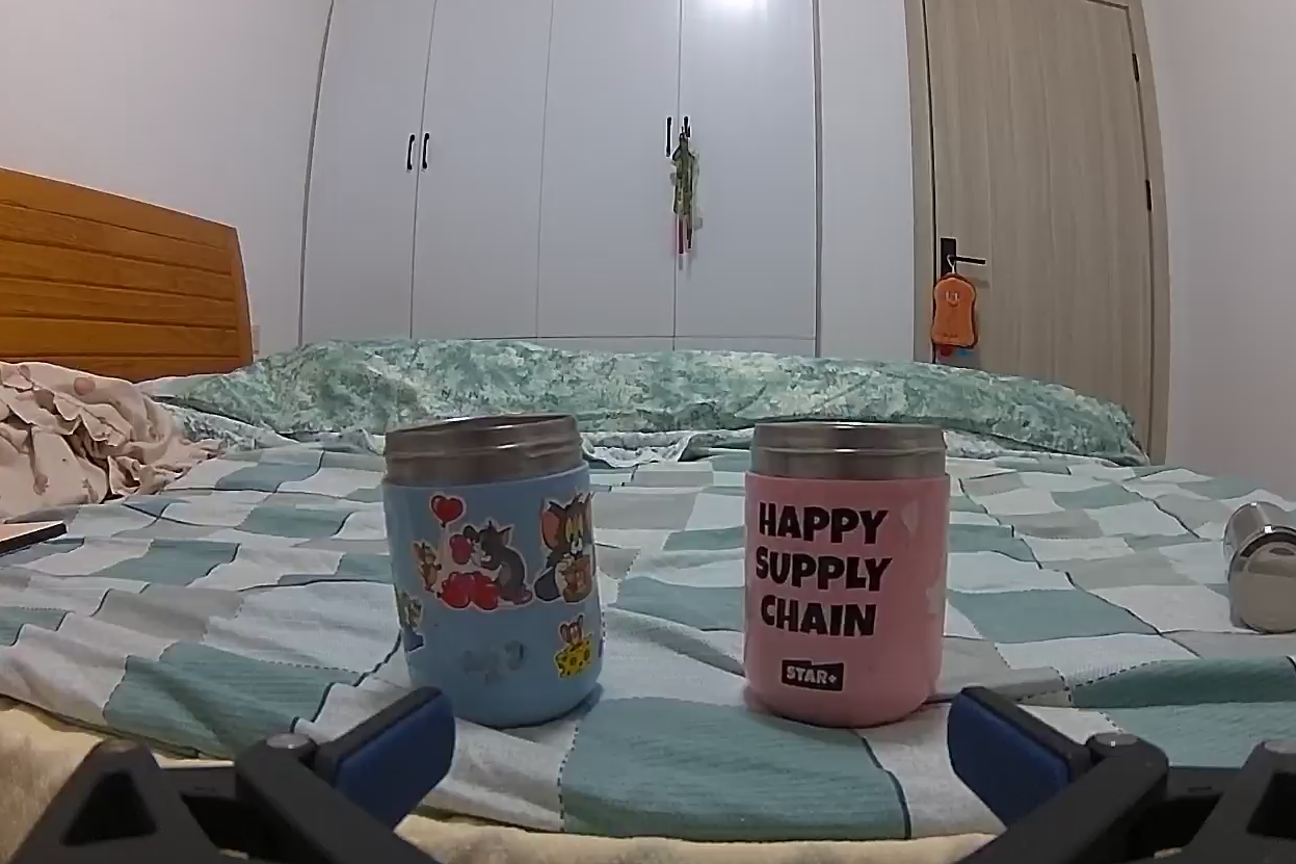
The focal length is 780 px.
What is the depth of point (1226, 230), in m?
1.952
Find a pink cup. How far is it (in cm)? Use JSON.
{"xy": [849, 505], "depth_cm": 28.0}
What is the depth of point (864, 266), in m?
2.328
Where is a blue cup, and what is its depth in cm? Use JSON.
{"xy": [485, 500], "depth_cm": 26.8}
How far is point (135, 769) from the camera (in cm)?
7.1
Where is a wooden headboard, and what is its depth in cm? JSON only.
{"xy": [138, 298], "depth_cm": 143.5}
